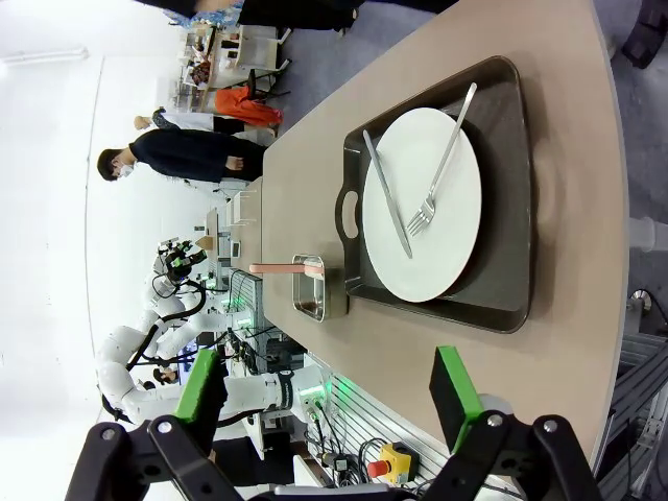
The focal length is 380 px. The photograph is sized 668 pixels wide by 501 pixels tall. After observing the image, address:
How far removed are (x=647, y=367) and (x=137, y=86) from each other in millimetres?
5202

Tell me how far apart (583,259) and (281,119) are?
4.29 metres

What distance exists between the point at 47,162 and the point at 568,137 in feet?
16.27

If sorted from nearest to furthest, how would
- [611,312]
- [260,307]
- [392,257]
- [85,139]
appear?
[611,312] < [392,257] < [260,307] < [85,139]

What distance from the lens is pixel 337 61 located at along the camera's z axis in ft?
9.12

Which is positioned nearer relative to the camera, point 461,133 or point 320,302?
point 461,133

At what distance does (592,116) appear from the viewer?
273 mm

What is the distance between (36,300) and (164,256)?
3.74m

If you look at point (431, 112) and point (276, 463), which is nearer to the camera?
point (431, 112)

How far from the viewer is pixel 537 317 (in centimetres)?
34.4

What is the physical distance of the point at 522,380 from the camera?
1.169 feet

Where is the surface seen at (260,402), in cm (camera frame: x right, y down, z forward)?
(-23.0, 44.8, 109.6)

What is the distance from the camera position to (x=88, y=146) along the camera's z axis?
12.262 ft

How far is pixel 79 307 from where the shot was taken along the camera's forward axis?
3.76 meters

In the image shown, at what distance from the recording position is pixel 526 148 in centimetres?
32.4

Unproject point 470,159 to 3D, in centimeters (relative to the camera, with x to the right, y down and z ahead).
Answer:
(15.2, -11.0, 39.7)

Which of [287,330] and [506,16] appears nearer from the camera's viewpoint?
[506,16]

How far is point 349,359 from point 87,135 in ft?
14.97

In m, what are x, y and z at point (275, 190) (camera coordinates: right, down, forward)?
(-0.190, -0.211, 1.174)

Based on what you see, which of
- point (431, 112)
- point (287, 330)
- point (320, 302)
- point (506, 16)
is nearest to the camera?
point (506, 16)

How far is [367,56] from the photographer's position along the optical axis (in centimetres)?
234.4

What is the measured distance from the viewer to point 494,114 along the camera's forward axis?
0.38 metres

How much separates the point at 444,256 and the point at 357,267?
0.799 feet
